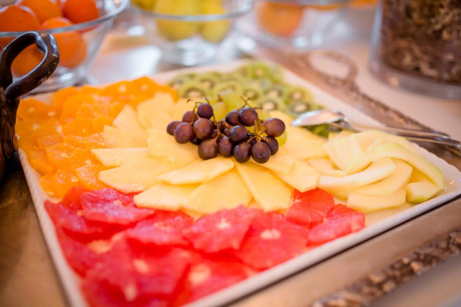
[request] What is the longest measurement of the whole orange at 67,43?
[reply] About 7 centimeters
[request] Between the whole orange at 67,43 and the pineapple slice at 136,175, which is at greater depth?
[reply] The whole orange
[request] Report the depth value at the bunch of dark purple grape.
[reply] About 53 centimeters
